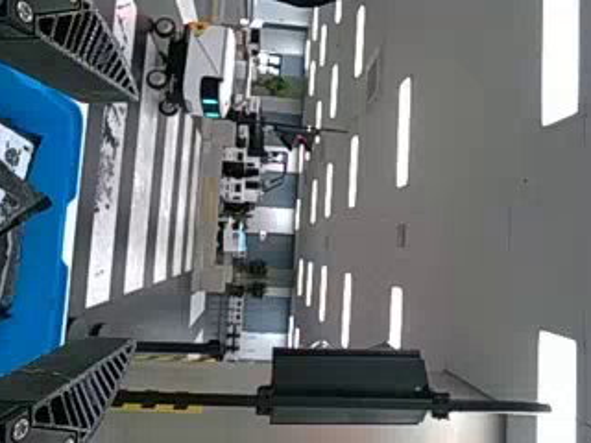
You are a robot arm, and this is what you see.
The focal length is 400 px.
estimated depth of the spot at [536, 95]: 8.2 ft.
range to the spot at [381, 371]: 6.0 ft.
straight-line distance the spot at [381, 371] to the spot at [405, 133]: 11.4 ft.
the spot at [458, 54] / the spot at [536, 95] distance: 4.3 ft.
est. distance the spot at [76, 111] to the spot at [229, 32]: 11.7 ft.
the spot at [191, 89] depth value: 11.7 ft.
